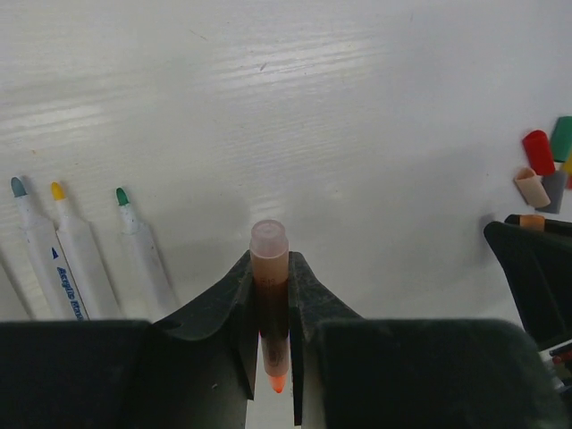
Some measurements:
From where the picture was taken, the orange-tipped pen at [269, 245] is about 10.9 cm away.
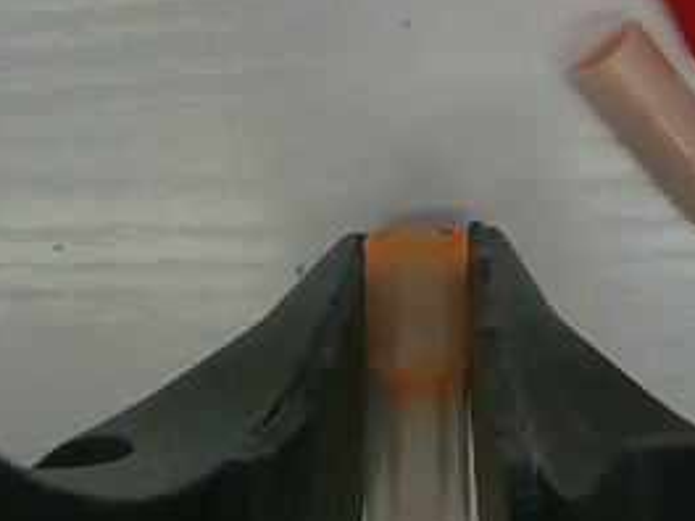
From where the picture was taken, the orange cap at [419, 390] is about 12.9 cm away.
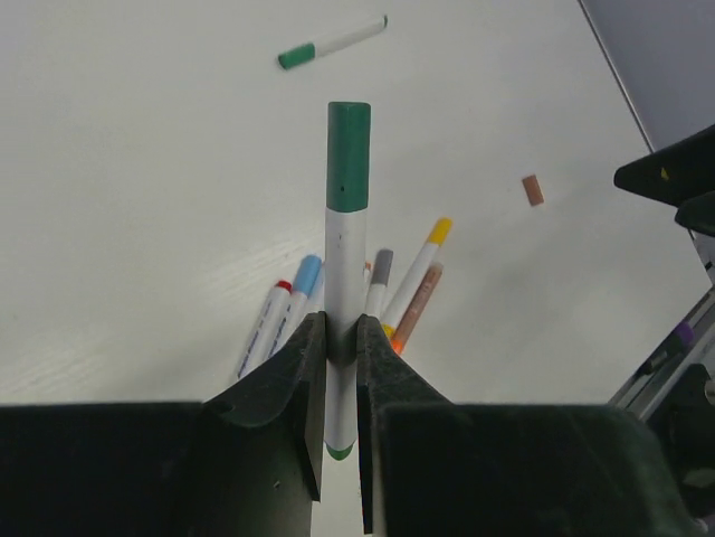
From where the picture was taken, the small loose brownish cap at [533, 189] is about 44.6 cm away.
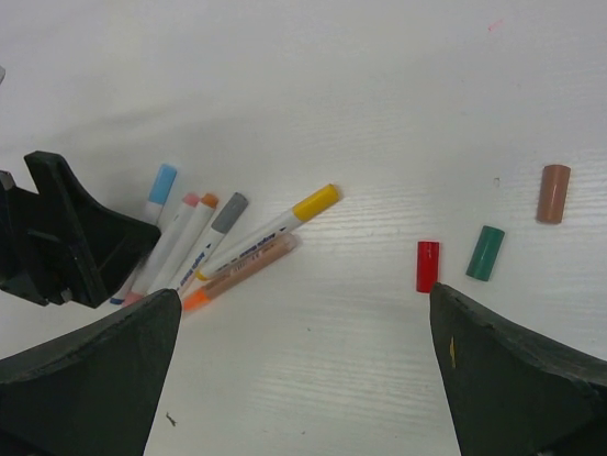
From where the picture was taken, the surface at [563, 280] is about 22.6 cm away.
